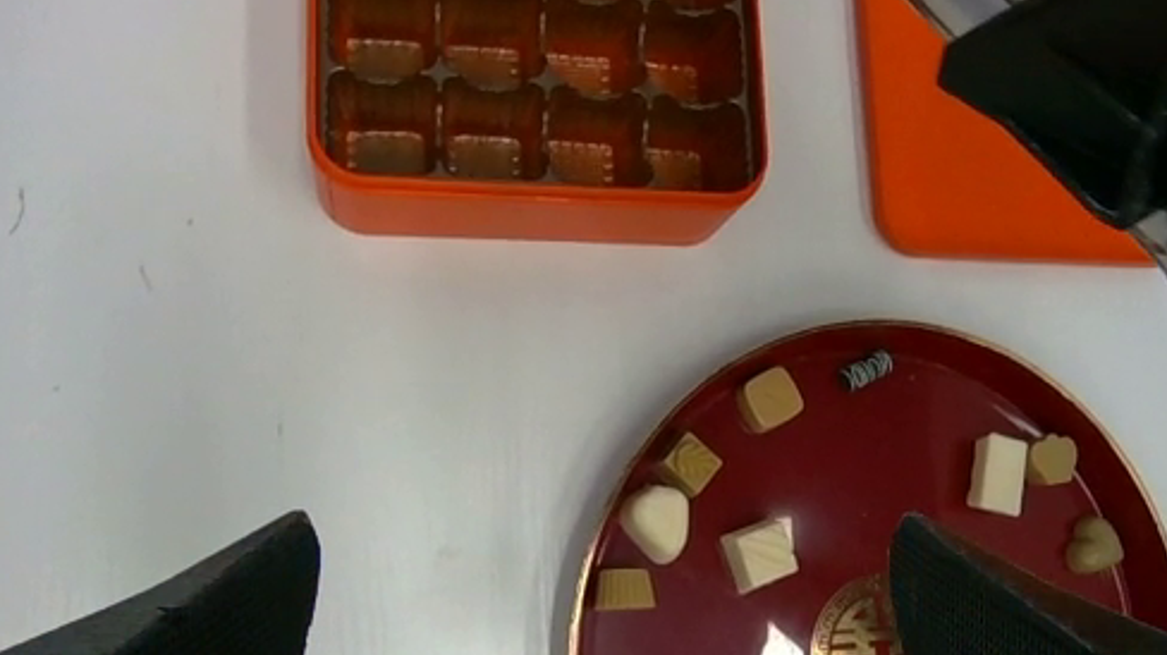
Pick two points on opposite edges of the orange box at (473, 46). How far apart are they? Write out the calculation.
Real size ≈ 18.3 cm
Edge pixels: (309, 46), (759, 46)
Apparent size = 759 − 309 = 450 px
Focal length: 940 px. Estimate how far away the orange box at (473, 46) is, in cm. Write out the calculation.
Distance from the camera = focal length × real size ÷ apparent size = 940 × 18.3 ÷ 450 = 38.2 cm
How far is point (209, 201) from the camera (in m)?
0.39
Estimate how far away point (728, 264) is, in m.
0.44
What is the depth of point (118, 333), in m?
0.37
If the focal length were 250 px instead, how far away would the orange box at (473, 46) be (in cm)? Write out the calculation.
Distance from the camera = focal length × real size ÷ apparent size = 250 × 18.3 ÷ 450 = 10.2 cm
